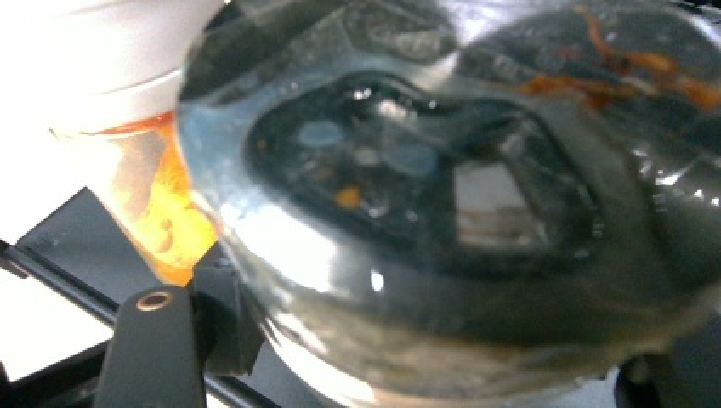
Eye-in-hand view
I want to know how far the spot at (216, 306) is from the camera. Use millimetres. A rough figure will do. Reply in plain English. -> It's roughly 77 mm from the lens.
What's the range from the camera to the spot at (67, 325), in millimetres? A rough figure will do. Reply in plain English. -> Roughly 196 mm from the viewpoint.
If I drew a straight line from the spot at (216, 306) to the spot at (67, 325), how long would it be, in millimetres? A rough figure will do. Reply in plain English. -> It comes to 179 mm.
